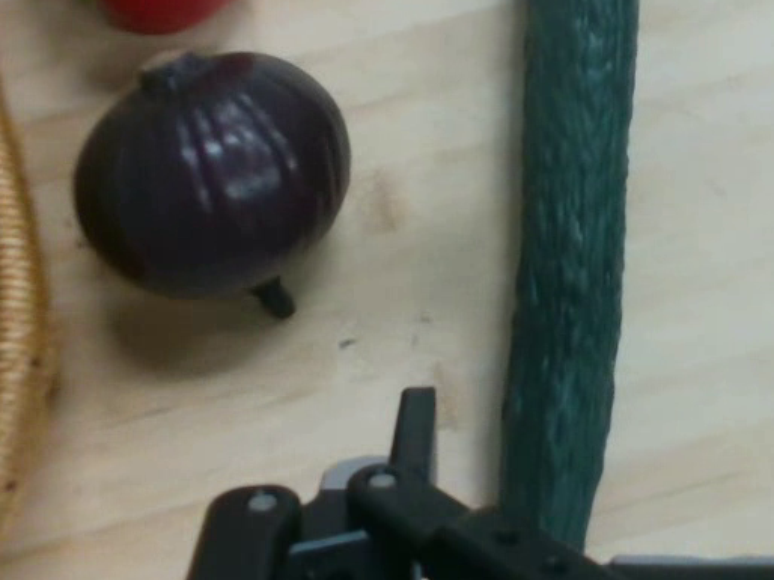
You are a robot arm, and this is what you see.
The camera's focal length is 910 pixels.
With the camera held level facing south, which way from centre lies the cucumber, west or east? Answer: west
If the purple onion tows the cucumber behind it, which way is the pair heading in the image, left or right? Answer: left
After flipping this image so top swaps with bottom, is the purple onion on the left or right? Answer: left
